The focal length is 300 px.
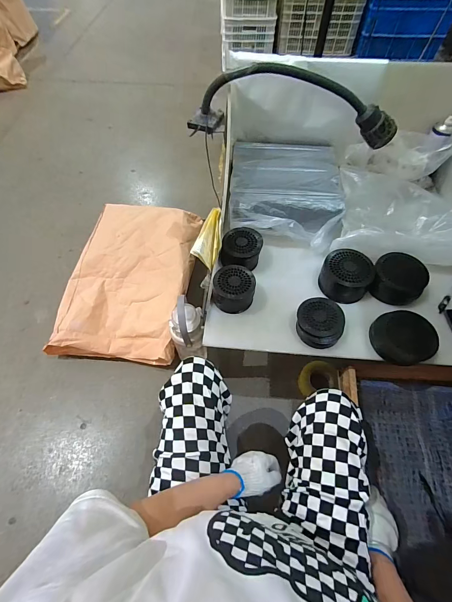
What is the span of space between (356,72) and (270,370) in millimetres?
911

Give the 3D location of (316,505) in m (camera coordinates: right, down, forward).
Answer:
(0.152, 0.342, 0.500)

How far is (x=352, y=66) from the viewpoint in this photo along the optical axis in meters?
0.781

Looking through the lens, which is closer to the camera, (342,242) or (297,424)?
(297,424)

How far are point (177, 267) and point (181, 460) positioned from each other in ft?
2.415

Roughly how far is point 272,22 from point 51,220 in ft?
6.060

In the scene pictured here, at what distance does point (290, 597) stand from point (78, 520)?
0.227 m

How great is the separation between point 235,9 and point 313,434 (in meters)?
2.388

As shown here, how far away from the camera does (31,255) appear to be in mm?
1334

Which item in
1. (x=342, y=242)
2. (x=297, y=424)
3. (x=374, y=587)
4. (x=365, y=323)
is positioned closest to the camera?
(x=374, y=587)

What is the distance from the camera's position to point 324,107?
817 mm

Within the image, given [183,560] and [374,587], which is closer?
[183,560]

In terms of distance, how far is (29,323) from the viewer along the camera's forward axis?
114.8cm

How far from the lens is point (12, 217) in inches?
56.07

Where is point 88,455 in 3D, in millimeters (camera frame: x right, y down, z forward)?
(-421, 474, 919)

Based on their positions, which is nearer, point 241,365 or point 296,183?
point 296,183

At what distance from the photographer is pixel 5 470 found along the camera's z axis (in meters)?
0.883

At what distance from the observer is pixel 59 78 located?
2.092 metres

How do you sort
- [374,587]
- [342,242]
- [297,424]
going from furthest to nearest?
[342,242] → [297,424] → [374,587]

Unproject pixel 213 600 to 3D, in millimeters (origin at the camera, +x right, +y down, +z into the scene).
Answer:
(-8, 205, 205)

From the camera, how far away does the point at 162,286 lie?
1.114m

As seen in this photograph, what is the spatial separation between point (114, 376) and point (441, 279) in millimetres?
1018

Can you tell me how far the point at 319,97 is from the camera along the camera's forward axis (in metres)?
0.802
